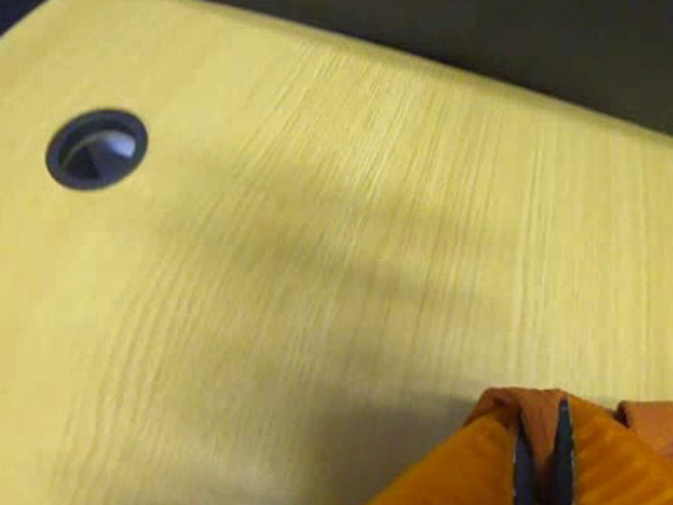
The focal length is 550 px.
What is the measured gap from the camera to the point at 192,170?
26.1 centimetres

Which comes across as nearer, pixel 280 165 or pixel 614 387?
pixel 614 387

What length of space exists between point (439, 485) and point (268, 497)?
9.9cm

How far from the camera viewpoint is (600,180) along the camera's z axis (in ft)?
0.89

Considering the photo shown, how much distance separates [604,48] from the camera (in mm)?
254

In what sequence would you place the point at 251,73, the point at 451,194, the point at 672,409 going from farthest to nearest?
1. the point at 251,73
2. the point at 451,194
3. the point at 672,409

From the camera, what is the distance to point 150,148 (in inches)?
10.53

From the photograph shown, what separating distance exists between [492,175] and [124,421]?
21.9cm

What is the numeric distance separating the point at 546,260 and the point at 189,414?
17.7cm

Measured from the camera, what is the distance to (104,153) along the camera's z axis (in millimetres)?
265

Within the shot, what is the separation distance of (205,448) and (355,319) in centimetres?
8.6

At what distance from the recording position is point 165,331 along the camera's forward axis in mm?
214

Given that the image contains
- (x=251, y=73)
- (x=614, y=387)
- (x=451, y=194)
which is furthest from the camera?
(x=251, y=73)

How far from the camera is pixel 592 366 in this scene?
0.689ft

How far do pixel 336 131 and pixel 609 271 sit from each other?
16.2 centimetres

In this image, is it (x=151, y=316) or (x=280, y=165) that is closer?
(x=151, y=316)

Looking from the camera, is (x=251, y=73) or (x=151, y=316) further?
(x=251, y=73)

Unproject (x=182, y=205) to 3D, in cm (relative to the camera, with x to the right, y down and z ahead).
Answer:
(-7.4, -2.2, 24.8)

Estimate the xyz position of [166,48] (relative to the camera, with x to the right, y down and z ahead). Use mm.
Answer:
(-118, -136, 314)

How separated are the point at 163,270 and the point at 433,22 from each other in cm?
21.3

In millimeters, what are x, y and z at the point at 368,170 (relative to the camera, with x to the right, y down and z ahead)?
(15, -46, 267)

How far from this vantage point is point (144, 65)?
303 mm

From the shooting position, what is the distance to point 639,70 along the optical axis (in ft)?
0.84
